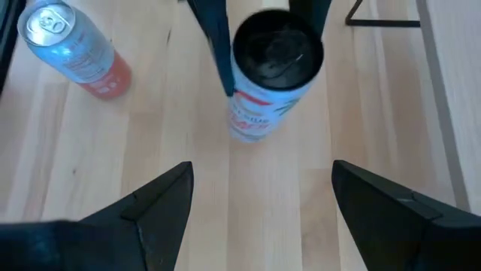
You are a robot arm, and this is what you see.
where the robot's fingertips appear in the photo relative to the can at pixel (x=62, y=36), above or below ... Below.
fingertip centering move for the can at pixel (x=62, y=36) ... Left by 0.183 metres, then up by 0.063 metres.
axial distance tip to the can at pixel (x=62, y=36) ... 0.159 metres.
